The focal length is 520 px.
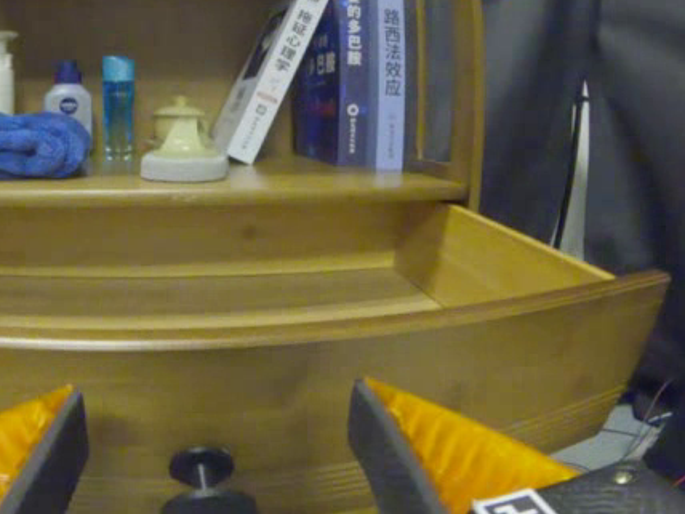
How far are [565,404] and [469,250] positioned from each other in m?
0.201

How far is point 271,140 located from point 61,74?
32.2 centimetres

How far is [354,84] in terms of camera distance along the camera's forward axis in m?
0.565

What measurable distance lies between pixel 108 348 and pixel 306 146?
22.40 inches

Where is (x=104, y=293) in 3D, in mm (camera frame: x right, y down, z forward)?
(-214, 43, 443)

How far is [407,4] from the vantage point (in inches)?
20.52

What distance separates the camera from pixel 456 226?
460mm

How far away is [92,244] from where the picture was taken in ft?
1.527

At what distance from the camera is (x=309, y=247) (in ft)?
1.812

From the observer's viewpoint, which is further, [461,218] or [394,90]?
[394,90]

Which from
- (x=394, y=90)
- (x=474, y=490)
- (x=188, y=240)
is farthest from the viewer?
(x=394, y=90)

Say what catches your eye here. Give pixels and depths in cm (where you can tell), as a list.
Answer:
- wooden cabinet (159, 15): 62.8 cm
- slim light-blue bottle (117, 104): 56.9 cm
- drawer (173, 367)
- cream-coloured lidded dish (184, 144): 41.5 cm
- white book (274, 71): 54.8 cm
- worktop (303, 186): 42.5 cm

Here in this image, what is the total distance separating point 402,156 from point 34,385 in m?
0.495

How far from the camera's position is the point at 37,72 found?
0.584 meters

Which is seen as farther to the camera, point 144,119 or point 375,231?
point 144,119

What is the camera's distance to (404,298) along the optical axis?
1.636ft

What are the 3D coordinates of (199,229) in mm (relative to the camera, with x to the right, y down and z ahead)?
(-140, -30, 500)

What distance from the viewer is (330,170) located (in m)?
0.556
